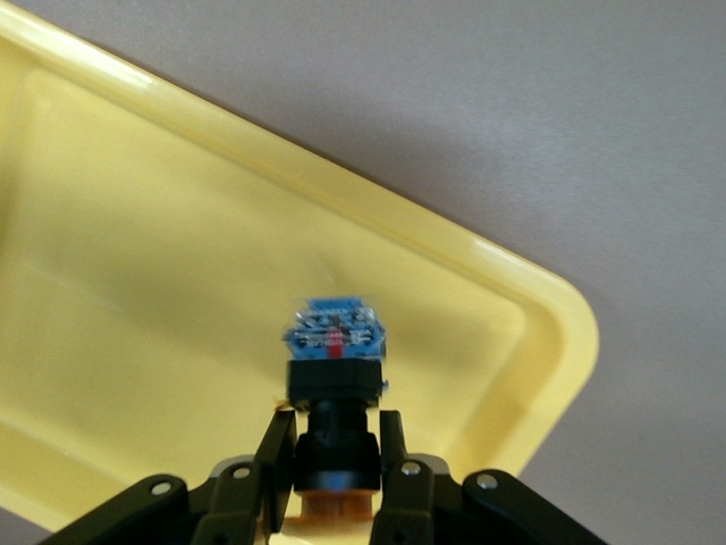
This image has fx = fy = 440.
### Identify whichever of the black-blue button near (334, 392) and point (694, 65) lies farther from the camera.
Point (694, 65).

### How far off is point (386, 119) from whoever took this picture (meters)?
0.200 meters.

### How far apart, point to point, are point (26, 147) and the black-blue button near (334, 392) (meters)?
0.213 meters.

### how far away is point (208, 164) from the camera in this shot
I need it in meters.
0.216 meters.

